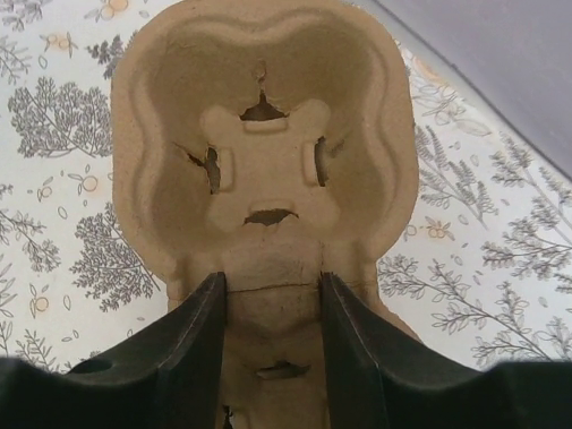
Compute the depth of the surface at (18, 324) in camera coordinates. Measure in inches. Just the number. 9.4
What's the depth of the surface at (530, 51) in this frame? Measure in inches. Just the number. 9.5
How far is the surface at (301, 328) away from the surface at (174, 243)? Measure in inches. Just the number. 2.1
How much distance separates the camera from the surface at (506, 316)? Measure in inches. Just the number. 9.5
Depth reading at the surface at (485, 133)? Measure in inches. Just the number. 10.5
Can you measure the surface at (201, 229) to the surface at (18, 324)? Measure in inches. Just the number. 5.6
I need to know: is the surface at (301, 328) over 10 inches from the camera? No.
How far does the surface at (174, 243) lie from the point of view of this shot? Measure in inches. Just the number. 6.0
